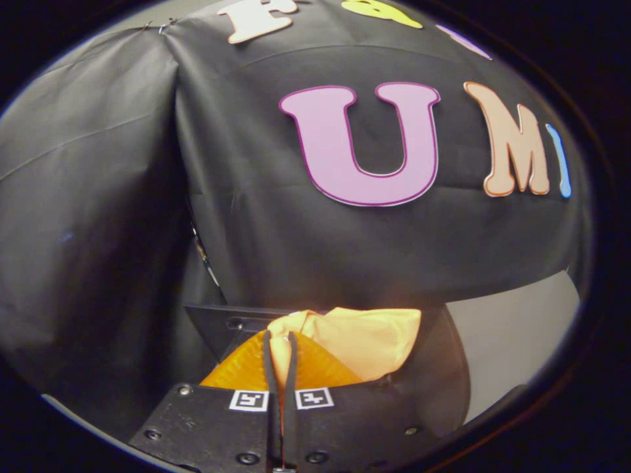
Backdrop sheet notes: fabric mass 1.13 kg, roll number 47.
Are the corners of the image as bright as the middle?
No, the corners are dark, while the middle is lit well enough to see clearly.
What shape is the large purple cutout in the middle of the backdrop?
It is shaped like a capital letter U.
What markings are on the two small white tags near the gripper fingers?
Black square-patterned marker codes
Depth estimate for the point at (366, 243), please. (Unit: centimeters) Leave out the unit.
45.8
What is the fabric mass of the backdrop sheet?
1.13 kg
